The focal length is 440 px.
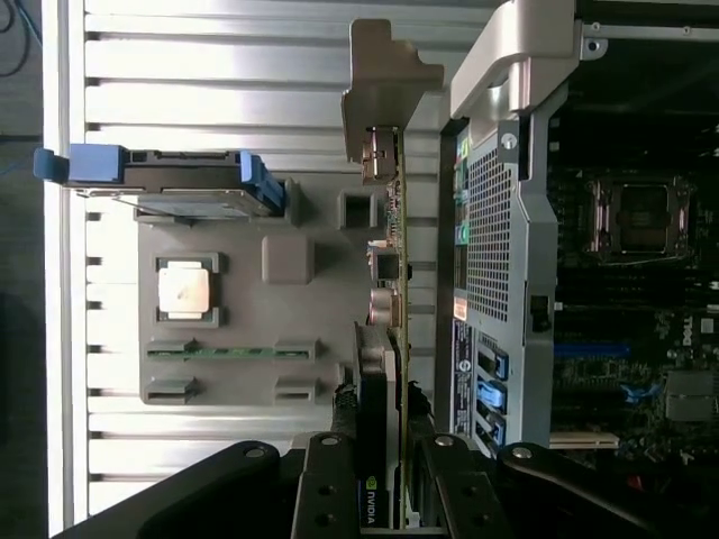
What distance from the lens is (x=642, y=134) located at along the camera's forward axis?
38.5 cm

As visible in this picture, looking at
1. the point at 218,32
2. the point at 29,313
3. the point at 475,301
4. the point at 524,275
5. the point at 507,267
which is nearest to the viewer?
the point at 524,275

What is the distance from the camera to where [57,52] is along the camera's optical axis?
0.39 metres

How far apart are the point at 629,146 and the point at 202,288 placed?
39.2cm

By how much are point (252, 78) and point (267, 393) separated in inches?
11.18

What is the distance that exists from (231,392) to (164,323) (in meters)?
0.09

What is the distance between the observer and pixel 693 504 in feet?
1.26

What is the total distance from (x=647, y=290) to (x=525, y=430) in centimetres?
23.5

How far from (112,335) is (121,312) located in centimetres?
2.2

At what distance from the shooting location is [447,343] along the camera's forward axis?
393 millimetres

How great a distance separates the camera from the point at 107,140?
1.295 ft

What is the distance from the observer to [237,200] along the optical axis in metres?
0.27

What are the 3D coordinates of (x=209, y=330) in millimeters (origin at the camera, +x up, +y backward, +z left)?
(-50, -394, 133)

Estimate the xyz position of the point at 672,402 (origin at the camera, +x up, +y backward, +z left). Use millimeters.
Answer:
(-115, -393, -282)

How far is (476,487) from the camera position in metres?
0.08

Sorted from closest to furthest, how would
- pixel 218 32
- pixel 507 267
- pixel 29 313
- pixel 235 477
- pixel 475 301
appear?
pixel 235 477
pixel 507 267
pixel 475 301
pixel 218 32
pixel 29 313

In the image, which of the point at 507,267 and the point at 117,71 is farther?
the point at 117,71

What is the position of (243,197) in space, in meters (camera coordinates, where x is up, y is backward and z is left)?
(0.046, -0.262, 0.068)

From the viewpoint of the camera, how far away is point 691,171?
1.272ft

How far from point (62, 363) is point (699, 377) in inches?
22.74

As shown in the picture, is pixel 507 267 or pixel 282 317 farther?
pixel 282 317

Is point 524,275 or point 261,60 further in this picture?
point 261,60

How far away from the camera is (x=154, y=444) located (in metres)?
0.41
